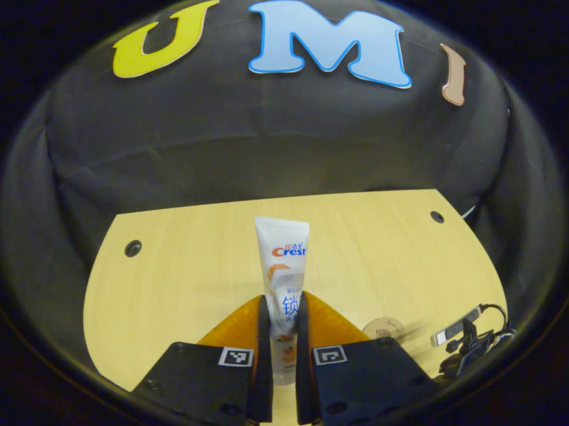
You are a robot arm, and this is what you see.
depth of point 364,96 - 0.323 m.
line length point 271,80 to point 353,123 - 0.221 m.
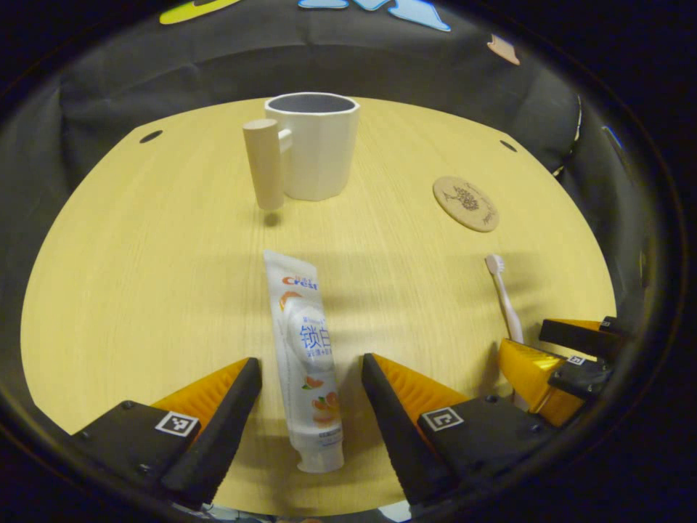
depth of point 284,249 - 0.185 m.
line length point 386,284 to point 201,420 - 0.163 m.
